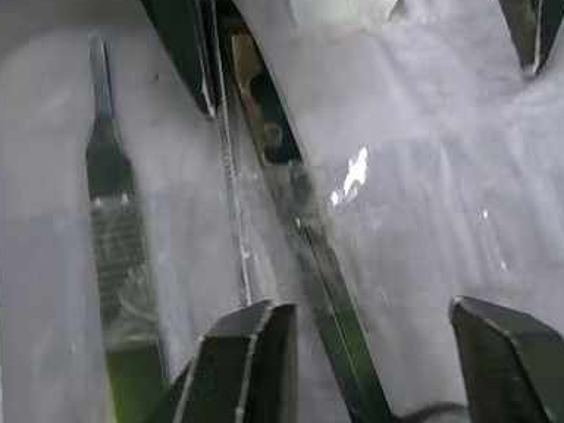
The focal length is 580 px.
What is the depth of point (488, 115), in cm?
12.9
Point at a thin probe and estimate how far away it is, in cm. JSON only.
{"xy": [235, 212], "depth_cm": 12.0}
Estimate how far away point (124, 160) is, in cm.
12.2
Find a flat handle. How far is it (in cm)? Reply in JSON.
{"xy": [122, 256], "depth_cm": 11.6}
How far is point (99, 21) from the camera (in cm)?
13.2
